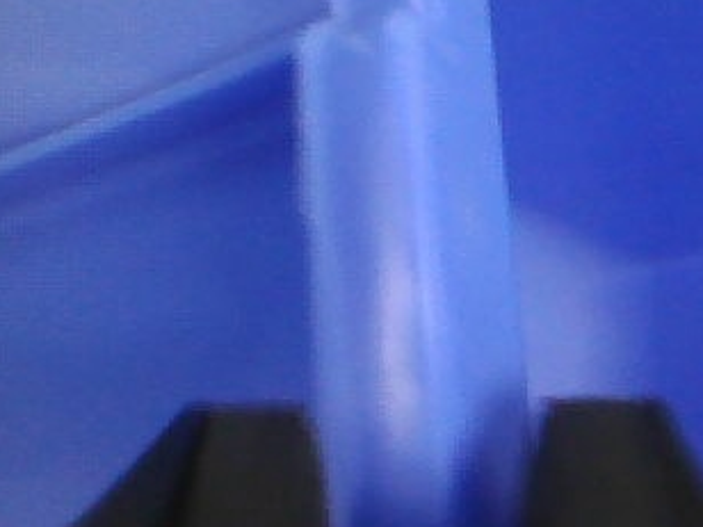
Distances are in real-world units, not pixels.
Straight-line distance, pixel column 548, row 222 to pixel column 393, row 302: 34.4 centimeters.
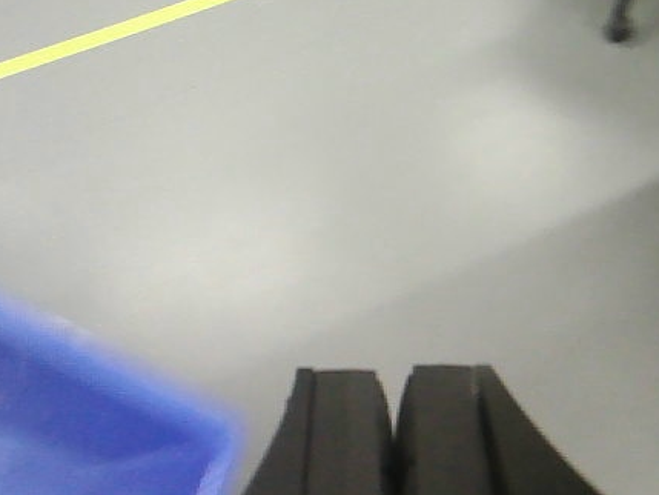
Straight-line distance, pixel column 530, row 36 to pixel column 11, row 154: 112.1 centimeters.
